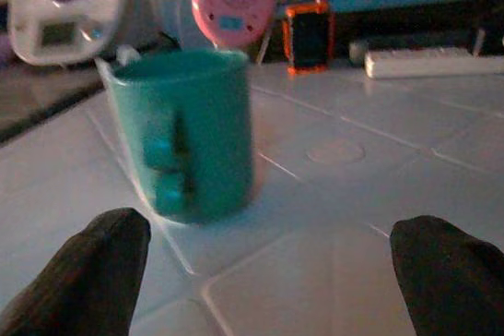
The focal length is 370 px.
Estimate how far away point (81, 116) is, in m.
0.482
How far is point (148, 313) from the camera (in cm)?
17.6
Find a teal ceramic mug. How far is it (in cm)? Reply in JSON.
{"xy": [181, 103], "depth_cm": 18.8}
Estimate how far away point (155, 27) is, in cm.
86.2
